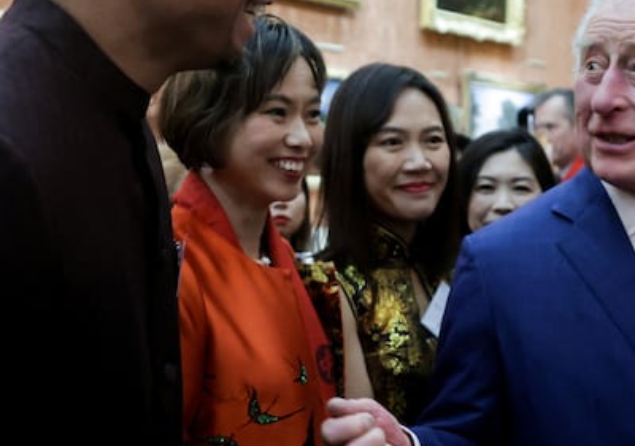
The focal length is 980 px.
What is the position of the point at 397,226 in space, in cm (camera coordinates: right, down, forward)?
(24, 1, 295)

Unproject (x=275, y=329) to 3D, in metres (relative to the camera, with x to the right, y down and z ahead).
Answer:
(-0.09, 0.22, 2.07)

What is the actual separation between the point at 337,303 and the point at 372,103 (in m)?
0.84

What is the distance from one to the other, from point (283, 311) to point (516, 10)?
363 inches

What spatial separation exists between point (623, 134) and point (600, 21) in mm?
253

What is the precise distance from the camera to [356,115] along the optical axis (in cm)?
294

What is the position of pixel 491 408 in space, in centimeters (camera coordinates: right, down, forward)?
(34, 36, 193)

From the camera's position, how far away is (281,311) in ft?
6.93

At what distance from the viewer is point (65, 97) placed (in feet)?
3.74

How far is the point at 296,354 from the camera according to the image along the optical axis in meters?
2.09

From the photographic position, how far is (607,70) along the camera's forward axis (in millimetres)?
2061

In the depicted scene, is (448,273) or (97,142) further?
(448,273)

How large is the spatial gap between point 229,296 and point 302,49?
0.62 meters

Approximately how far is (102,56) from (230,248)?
0.95 m

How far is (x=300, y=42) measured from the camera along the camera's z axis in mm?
2287

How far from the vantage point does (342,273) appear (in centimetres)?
272

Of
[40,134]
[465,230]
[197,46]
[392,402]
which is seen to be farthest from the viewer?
[465,230]

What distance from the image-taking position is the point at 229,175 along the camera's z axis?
220cm

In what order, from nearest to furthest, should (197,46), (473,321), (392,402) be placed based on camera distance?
1. (197,46)
2. (473,321)
3. (392,402)

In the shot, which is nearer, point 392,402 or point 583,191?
point 583,191

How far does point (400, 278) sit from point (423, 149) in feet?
1.28

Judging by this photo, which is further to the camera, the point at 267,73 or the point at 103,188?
the point at 267,73

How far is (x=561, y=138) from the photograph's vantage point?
565cm
